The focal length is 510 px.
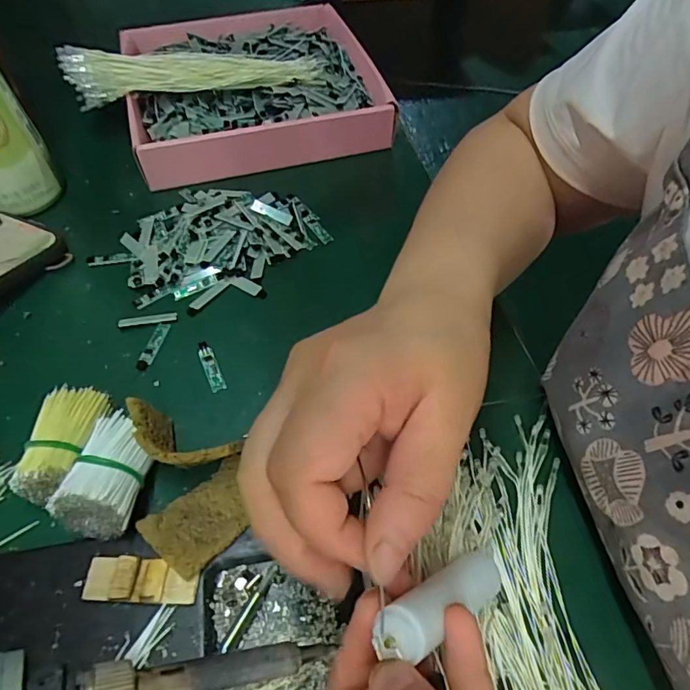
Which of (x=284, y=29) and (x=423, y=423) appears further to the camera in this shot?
(x=284, y=29)

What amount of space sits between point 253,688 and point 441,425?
0.457 feet

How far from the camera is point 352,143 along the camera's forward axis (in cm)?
43.5

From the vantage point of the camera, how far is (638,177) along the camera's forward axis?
0.265m

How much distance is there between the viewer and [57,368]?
317 millimetres

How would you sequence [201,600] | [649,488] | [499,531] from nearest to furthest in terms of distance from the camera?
[649,488]
[201,600]
[499,531]

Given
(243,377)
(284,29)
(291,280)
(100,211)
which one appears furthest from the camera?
(284,29)

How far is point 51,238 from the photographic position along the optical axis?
36.8cm

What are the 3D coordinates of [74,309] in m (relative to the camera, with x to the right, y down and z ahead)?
(-0.183, -0.024, 0.343)

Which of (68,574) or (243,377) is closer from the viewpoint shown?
(68,574)

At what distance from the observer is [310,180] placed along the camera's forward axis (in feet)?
1.421

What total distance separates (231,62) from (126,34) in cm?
14.2

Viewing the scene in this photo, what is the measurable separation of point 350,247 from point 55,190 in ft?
0.789

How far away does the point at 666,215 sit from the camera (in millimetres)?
231

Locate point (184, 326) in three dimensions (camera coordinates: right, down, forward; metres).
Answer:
(-0.105, -0.012, 0.333)

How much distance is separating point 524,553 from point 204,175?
1.179 ft

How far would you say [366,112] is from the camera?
16.30 inches

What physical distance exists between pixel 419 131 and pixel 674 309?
6.493ft

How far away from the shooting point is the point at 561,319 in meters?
0.358

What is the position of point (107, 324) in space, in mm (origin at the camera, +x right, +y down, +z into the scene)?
(-156, -13, 334)

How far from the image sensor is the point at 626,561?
21.5 cm

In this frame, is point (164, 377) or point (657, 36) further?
point (164, 377)

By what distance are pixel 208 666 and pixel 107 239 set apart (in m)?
0.333
